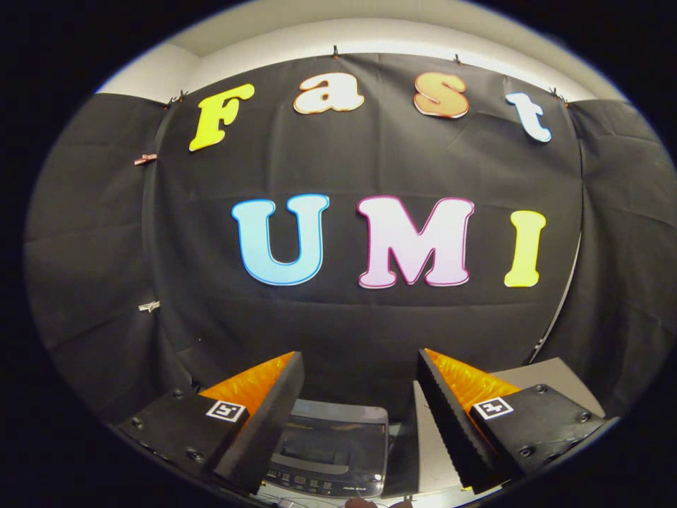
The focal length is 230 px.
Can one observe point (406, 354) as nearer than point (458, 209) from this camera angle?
No

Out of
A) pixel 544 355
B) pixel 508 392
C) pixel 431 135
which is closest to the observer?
pixel 508 392

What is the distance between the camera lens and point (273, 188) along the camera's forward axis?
0.70 meters

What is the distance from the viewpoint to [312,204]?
69.5cm

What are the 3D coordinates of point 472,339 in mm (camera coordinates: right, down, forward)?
(483, 355, 685)

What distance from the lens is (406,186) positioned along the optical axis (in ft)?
2.11

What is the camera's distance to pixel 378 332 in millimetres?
729

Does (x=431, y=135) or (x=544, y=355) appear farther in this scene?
(x=544, y=355)

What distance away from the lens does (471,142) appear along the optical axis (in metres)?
0.57

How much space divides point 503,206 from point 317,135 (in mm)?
654

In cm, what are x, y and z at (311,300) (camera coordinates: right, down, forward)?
(-9.2, 17.6, 74.6)

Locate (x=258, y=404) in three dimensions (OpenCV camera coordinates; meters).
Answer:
(-0.039, 0.077, 0.079)

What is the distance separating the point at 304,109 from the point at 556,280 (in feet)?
3.86

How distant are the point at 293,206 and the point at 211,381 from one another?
1.05 meters

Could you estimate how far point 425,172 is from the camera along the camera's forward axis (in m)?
0.62

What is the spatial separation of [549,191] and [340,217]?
774mm

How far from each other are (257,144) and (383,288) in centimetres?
70.0

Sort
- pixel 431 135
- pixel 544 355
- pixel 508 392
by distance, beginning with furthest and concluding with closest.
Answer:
pixel 544 355
pixel 431 135
pixel 508 392

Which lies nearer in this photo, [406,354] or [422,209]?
[422,209]

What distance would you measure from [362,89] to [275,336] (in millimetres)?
1043

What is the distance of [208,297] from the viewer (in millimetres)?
801

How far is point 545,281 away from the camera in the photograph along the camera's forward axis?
1.986 feet

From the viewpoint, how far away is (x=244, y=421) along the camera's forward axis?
0.06m
